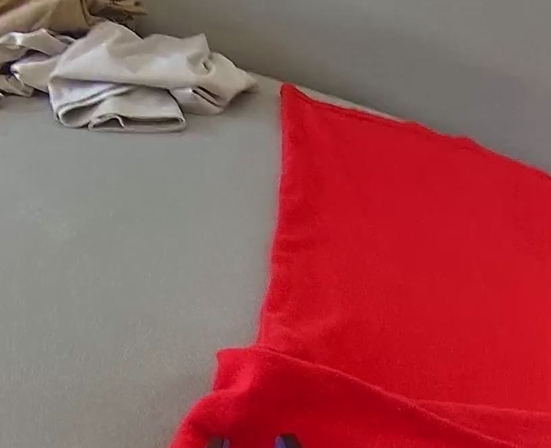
Input: Find the depth of the spot at pixel (57, 194).
Output: 303 millimetres.
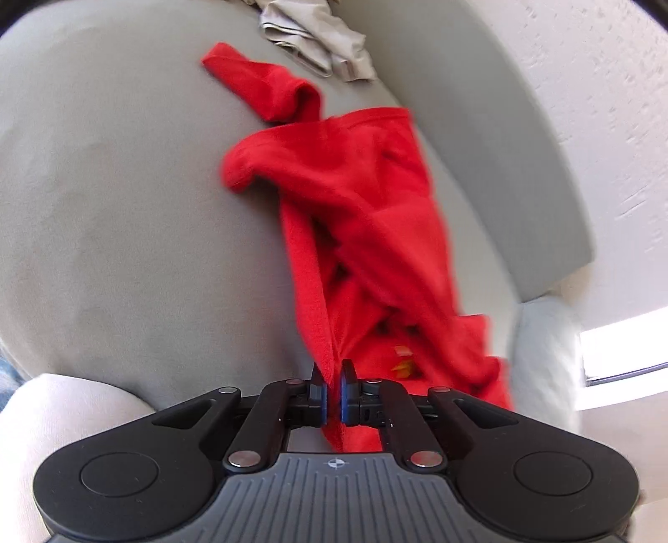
Input: Find the depth of the spot at pixel (196, 57).
Output: 174 millimetres.
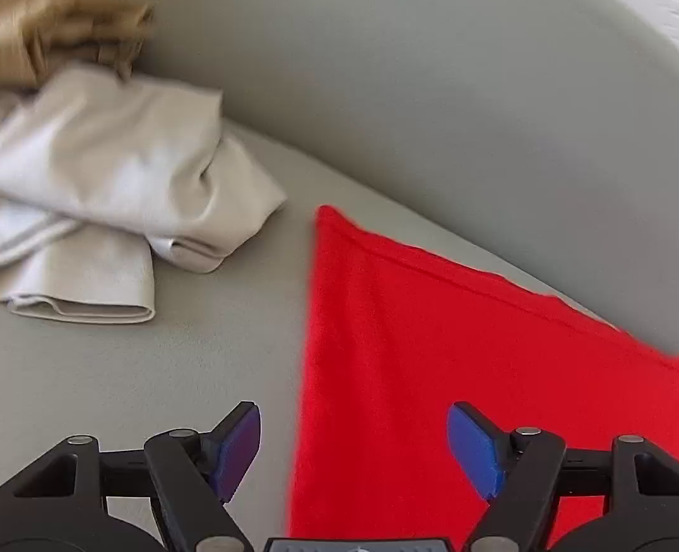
Input: Find the depth of the spot at pixel (374, 166).
Output: 394 millimetres.
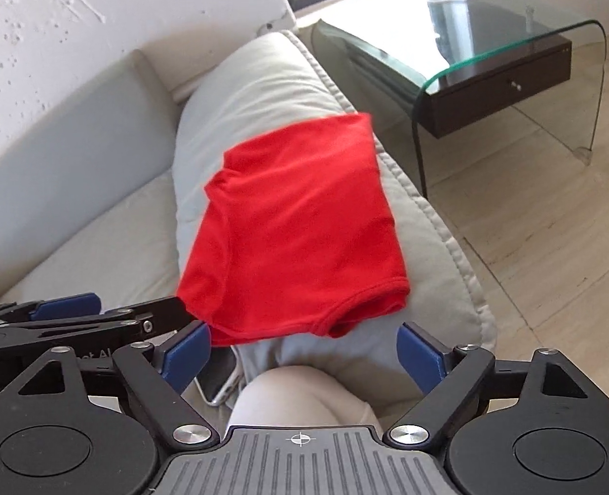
Input: Find the depth of the spot at pixel (274, 68).
Output: 554 millimetres.
